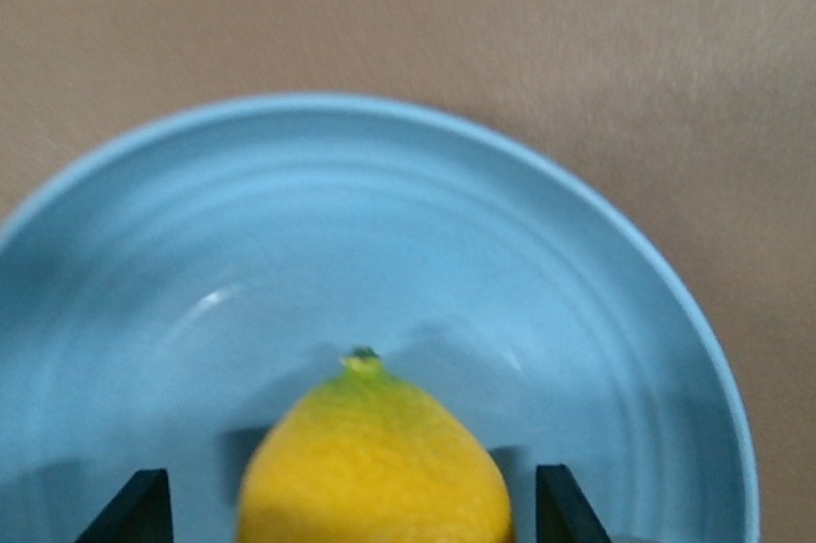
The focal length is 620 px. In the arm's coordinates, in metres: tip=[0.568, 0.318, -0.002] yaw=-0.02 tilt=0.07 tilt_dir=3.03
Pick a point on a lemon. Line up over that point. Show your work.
Lemon: pixel (372, 527)
Where the gripper would land: (355, 474)
Gap right in the picture ~ 0.010 m
Gap up in the picture ~ 0.016 m, after correcting for the viewing angle (in raw pixels, the point is below the landing spot)
Picture right, in the arm's axes = (cos(yaw), sin(yaw)) = (cos(-0.02), sin(-0.02)) = (1.000, -0.020)
Picture up, in the arm's axes = (-sin(yaw), cos(yaw)) = (0.020, 1.000)
Move = gap right * picture right + gap up * picture up = 0.010 * (1.000, -0.020) + 0.016 * (0.020, 1.000) = (0.010, 0.016) m
New position = tip + move = (0.568, 0.318) + (0.010, 0.016) = (0.578, 0.334) m
Distance to move = sqrt(0.010**2 + 0.016**2) = 0.019 m
Lined up to begin with (within 0.02 m)? 0.019 < 0.02, so yes
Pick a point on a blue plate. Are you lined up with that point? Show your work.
Blue plate: pixel (194, 274)
Where the gripper would land: (355, 474)
Gap right in the picture ~ -0.039 m
Gap up in the picture ~ 0.054 m
Picture right, in the arm's axes = (cos(yaw), sin(yaw)) = (cos(-0.02), sin(-0.02)) = (1.000, -0.020)
Picture up, in the arm's axes = (-sin(yaw), cos(yaw)) = (0.020, 1.000)
Move = gap right * picture right + gap up * picture up = -0.039 * (1.000, -0.020) + 0.054 * (0.020, 1.000) = (-0.038, 0.055) m
New position = tip + move = (0.568, 0.318) + (-0.038, 0.055) = (0.530, 0.373) m
Distance to move = sqrt((-0.038)**2 + 0.055**2) = 0.067 m
Lined up (within 0.02 m)? 0.067 >= 0.02, so no
